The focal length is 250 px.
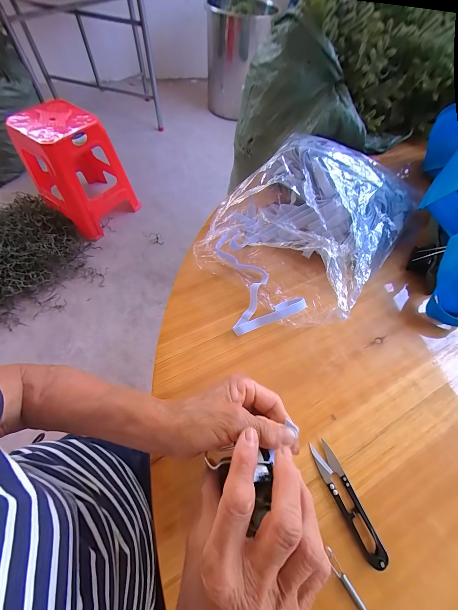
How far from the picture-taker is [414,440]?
0.274 m

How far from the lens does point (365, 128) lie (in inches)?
19.98

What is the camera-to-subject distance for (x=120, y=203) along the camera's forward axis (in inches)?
55.25

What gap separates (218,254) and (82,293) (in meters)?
1.065

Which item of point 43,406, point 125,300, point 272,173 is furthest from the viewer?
point 125,300

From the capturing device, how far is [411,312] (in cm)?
35.7

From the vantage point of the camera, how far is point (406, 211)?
0.389 m

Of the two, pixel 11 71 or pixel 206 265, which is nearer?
pixel 206 265

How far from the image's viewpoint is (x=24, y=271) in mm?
1137

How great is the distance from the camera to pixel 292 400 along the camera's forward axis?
0.288m

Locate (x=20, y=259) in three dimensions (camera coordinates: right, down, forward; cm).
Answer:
(-96.4, -21.2, 115.0)

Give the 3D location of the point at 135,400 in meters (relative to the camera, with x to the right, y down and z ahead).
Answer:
(-0.081, 0.083, 0.216)

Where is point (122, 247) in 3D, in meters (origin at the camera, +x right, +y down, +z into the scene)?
(-0.584, -0.315, 1.364)

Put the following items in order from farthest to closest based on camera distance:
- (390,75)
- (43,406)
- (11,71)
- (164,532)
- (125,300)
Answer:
(11,71) > (125,300) > (390,75) > (43,406) > (164,532)

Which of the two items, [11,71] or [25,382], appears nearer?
[25,382]

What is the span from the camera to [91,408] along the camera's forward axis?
228 millimetres

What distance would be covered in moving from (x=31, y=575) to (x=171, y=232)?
185.2cm

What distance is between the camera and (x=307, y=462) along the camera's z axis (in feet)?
0.846

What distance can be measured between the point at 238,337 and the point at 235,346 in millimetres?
12

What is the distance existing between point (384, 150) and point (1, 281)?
147.2cm

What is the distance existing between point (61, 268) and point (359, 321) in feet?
4.468

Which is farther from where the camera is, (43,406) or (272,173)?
(272,173)

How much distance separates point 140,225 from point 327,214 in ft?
4.112
